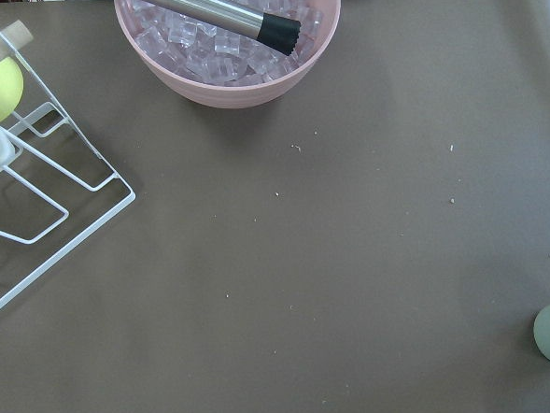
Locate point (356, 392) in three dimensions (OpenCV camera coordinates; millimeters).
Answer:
(72, 166, 387)

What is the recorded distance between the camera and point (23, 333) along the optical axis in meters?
0.375

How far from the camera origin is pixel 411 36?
503mm

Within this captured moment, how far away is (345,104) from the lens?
0.470 meters

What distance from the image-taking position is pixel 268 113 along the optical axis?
0.459m

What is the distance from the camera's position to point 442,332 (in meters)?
0.409

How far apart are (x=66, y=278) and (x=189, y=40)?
0.248 meters

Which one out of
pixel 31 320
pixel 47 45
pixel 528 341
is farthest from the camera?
pixel 47 45

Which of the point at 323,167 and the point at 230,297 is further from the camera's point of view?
the point at 323,167

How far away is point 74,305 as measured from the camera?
15.19 inches

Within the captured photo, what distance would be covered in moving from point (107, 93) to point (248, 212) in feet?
0.632

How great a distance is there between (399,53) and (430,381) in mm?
347

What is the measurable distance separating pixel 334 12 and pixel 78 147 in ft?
0.896

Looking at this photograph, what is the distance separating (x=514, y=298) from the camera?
425mm

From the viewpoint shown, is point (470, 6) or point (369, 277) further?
point (470, 6)

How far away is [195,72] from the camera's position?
40.9 cm

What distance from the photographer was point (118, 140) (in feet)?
1.424

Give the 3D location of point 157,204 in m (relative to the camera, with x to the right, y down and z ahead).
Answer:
(-0.114, -0.002, 0.419)

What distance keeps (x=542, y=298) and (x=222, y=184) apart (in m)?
0.334

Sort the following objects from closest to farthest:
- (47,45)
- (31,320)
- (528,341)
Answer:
(31,320)
(528,341)
(47,45)

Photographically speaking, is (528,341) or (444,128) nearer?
(528,341)

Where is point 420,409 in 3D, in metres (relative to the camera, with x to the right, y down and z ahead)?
(0.130, 0.181, 0.387)

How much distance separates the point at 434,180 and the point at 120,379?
1.169 ft
